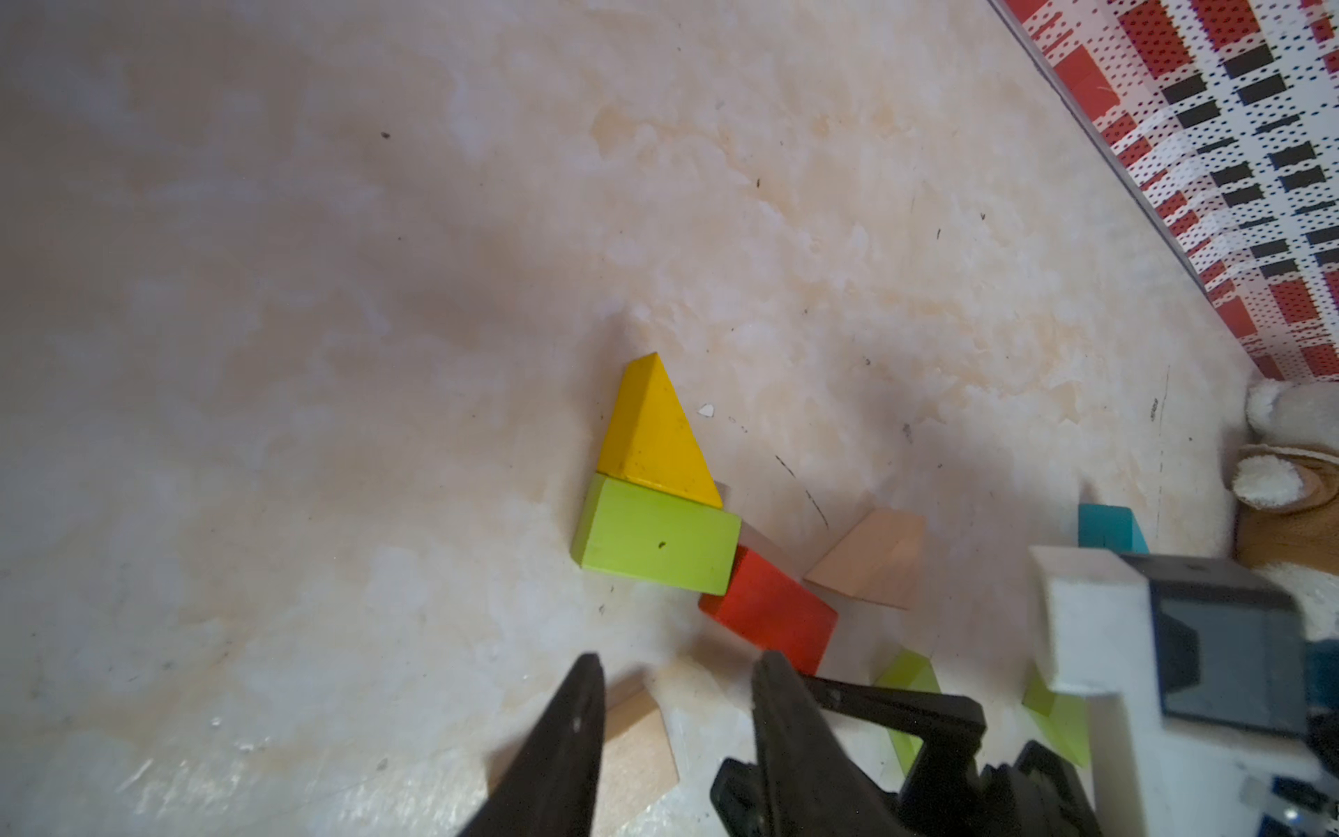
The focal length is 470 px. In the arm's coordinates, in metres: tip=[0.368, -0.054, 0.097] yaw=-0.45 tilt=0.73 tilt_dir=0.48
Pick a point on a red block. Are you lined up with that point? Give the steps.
Red block: at (770, 614)
Where the gripper would land if it went straight down: (565, 586)
Gap right in the picture ≈ 0.080 m
Gap up in the picture ≈ -0.017 m
Picture right, in the arm's axes = (cos(yaw), sin(yaw)) = (cos(-0.45), sin(-0.45)) = (0.900, -0.435)
Picture up, in the arm's axes = (-sin(yaw), cos(yaw)) = (0.435, 0.900)
Move = gap right * picture right + gap up * picture up = 0.080 * (0.900, -0.435) + (-0.017) * (0.435, 0.900) = (0.065, -0.050) m
New position = tip + move = (0.368, -0.054) + (0.065, -0.050) = (0.433, -0.104) m
Length of the move = sqrt(0.065^2 + (-0.050)^2) = 0.082 m
Lined up (within 0.02 m)? 0.082 >= 0.02, so no
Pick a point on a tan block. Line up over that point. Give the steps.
Tan block: at (638, 739)
Where the gripper would land if it went straight down: (565, 586)
Gap right in the picture ≈ 0.023 m
Gap up in the picture ≈ -0.049 m
Picture right, in the arm's axes = (cos(yaw), sin(yaw)) = (cos(-0.45), sin(-0.45)) = (0.900, -0.435)
Picture up, in the arm's axes = (-sin(yaw), cos(yaw)) = (0.435, 0.900)
Move = gap right * picture right + gap up * picture up = 0.023 * (0.900, -0.435) + (-0.049) * (0.435, 0.900) = (-0.001, -0.054) m
New position = tip + move = (0.368, -0.054) + (-0.001, -0.054) = (0.367, -0.108) m
Length of the move = sqrt((-0.001)^2 + (-0.054)^2) = 0.054 m
Lined up already (within 0.02 m)? 0.054 >= 0.02, so no
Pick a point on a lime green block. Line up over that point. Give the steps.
Lime green block: at (655, 536)
Where the gripper would land if it went straight down: (565, 586)
Gap right in the picture ≈ 0.028 m
Gap up in the picture ≈ 0.016 m
Picture right, in the arm's axes = (cos(yaw), sin(yaw)) = (cos(-0.45), sin(-0.45)) = (0.900, -0.435)
Picture up, in the arm's axes = (-sin(yaw), cos(yaw)) = (0.435, 0.900)
Move = gap right * picture right + gap up * picture up = 0.028 * (0.900, -0.435) + 0.016 * (0.435, 0.900) = (0.032, 0.002) m
New position = tip + move = (0.368, -0.054) + (0.032, 0.002) = (0.400, -0.052) m
Length of the move = sqrt(0.032^2 + 0.002^2) = 0.032 m
Lined up already (within 0.02 m)? 0.032 >= 0.02, so no
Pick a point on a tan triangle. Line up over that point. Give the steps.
Tan triangle: at (870, 558)
Where the gripper would land if it went straight down: (565, 586)
Gap right in the picture ≈ 0.134 m
Gap up in the picture ≈ 0.000 m
Picture right, in the arm's axes = (cos(yaw), sin(yaw)) = (cos(-0.45), sin(-0.45)) = (0.900, -0.435)
Picture up, in the arm's axes = (-sin(yaw), cos(yaw)) = (0.435, 0.900)
Move = gap right * picture right + gap up * picture up = 0.134 * (0.900, -0.435) + 0.000 * (0.435, 0.900) = (0.121, -0.058) m
New position = tip + move = (0.368, -0.054) + (0.121, -0.058) = (0.489, -0.112) m
Length of the move = sqrt(0.121^2 + (-0.058)^2) = 0.134 m
Lined up already (within 0.02 m)? 0.134 >= 0.02, so no
